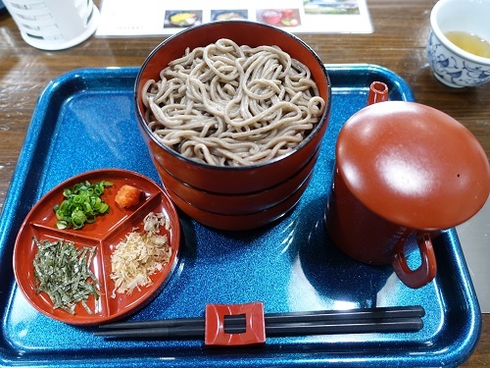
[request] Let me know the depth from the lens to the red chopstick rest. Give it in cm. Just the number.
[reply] 41.0
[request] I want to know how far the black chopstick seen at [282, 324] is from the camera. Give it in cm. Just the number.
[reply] 41.8
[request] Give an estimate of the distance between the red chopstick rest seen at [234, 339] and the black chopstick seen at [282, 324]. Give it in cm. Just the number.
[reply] 3.3
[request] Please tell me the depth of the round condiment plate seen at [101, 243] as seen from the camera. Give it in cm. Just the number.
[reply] 45.3
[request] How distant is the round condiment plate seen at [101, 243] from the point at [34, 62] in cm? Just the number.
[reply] 24.0
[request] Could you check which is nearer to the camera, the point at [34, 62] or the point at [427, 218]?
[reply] point at [427, 218]
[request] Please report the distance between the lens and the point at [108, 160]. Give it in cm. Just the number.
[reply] 51.2
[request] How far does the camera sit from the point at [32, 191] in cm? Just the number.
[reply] 49.4
